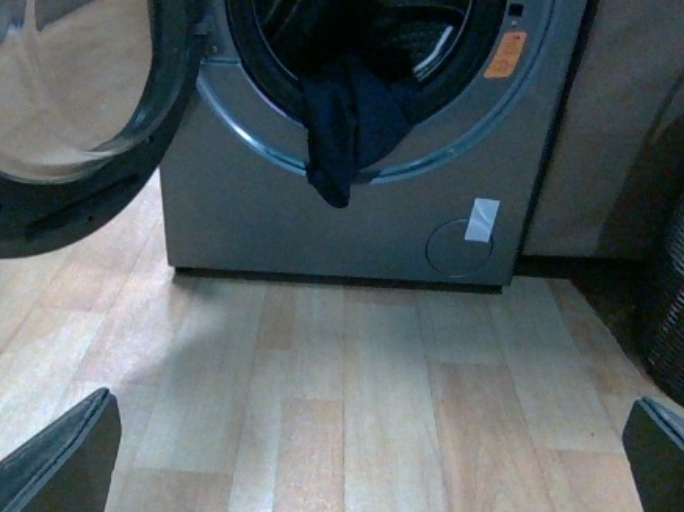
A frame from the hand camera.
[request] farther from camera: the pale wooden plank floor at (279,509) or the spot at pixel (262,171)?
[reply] Looks like the spot at pixel (262,171).
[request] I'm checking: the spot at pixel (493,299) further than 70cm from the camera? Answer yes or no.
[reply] yes
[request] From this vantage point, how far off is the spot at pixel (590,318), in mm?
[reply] 1158mm, roughly.
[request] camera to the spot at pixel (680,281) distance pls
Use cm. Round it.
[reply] 99cm.
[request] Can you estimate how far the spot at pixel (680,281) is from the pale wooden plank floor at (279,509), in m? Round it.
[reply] Around 0.70m.
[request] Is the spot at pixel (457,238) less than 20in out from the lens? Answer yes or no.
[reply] no
